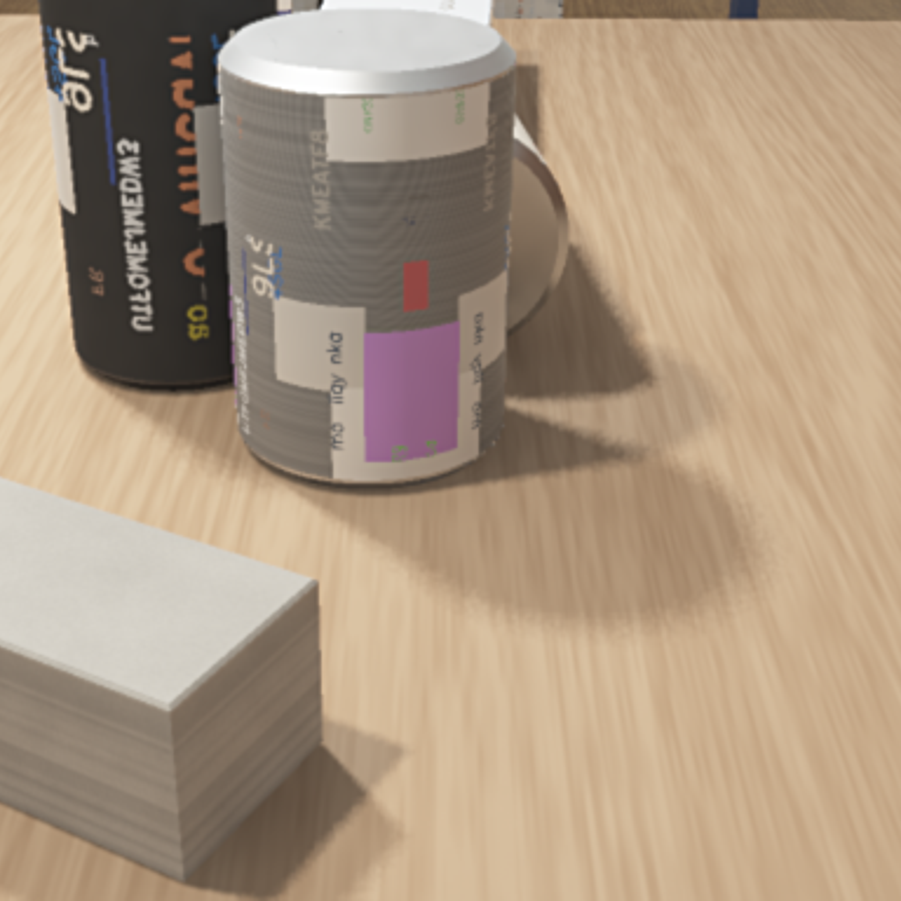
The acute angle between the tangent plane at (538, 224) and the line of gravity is 0°.
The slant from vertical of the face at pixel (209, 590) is 90°.
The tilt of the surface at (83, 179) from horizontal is 90°.
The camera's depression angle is 28°.
